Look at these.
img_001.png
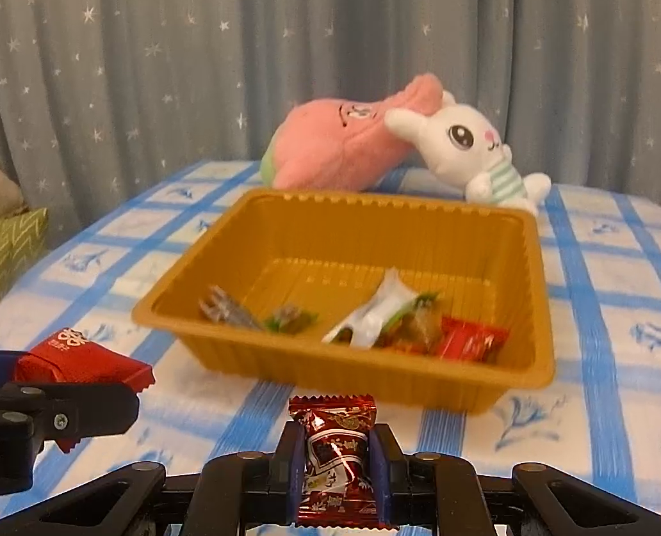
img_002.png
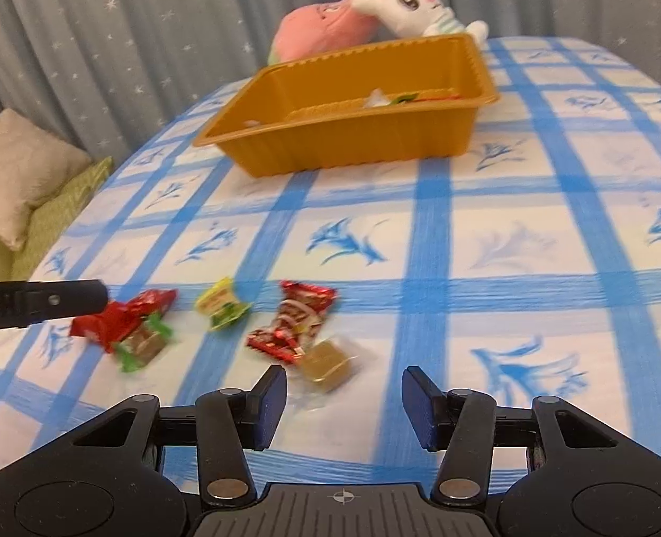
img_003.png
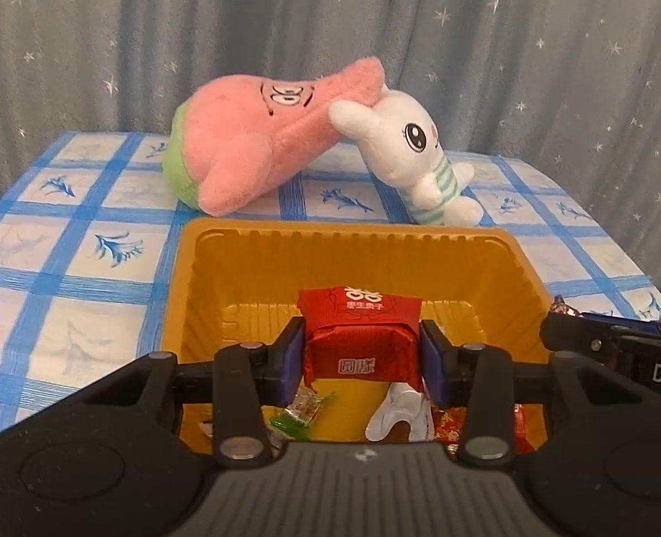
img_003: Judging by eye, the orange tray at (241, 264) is 0.309 m from the camera.
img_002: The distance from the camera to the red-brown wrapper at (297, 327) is 0.210 m.
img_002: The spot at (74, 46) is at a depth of 0.837 m.
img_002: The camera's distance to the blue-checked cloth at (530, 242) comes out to 0.224 m.
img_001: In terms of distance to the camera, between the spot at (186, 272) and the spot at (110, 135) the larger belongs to the spot at (110, 135).
